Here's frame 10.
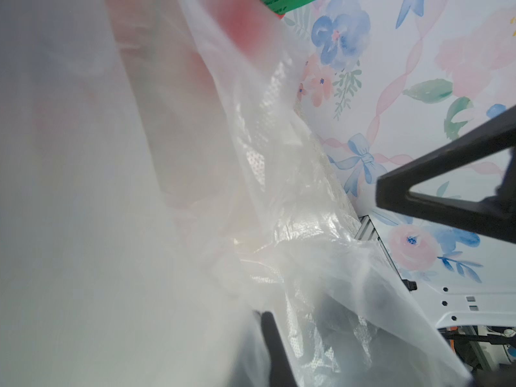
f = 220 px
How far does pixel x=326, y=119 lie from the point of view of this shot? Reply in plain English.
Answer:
I'd estimate 64 cm.
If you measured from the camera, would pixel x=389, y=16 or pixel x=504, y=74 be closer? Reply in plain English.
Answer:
It's pixel x=504, y=74.
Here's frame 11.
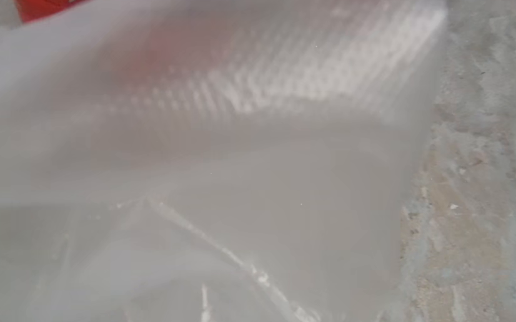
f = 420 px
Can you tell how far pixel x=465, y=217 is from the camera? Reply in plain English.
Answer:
Roughly 40 cm.
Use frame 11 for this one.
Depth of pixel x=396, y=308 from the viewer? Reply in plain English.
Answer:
Roughly 34 cm from the viewpoint.
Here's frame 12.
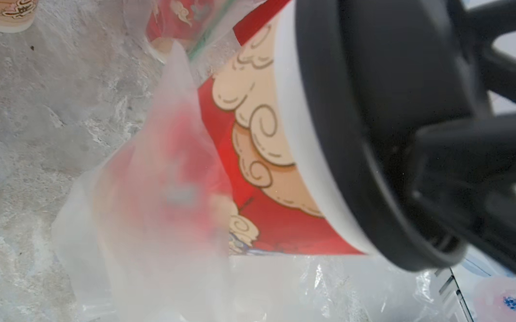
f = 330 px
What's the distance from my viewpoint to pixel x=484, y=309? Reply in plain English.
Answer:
67 cm or so.
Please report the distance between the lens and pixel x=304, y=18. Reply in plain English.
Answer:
About 7 cm.
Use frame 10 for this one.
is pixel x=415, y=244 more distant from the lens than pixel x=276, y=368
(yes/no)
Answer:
yes
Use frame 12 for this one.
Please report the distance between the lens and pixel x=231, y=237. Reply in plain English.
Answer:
It's about 12 cm away.
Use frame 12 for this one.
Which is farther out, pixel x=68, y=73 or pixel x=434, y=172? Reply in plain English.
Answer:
My answer is pixel x=68, y=73.
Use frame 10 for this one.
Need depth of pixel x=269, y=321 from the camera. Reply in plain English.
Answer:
Approximately 8 cm.
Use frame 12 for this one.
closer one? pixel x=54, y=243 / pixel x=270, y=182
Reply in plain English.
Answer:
Pretty sure it's pixel x=270, y=182.
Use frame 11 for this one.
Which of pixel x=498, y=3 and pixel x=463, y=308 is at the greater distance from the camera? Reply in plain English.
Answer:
The more distant is pixel x=498, y=3.
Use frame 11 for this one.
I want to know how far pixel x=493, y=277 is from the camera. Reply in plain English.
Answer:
I'd say 37 cm.
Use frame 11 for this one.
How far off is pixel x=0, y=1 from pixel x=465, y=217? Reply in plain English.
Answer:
About 47 cm, straight-line.
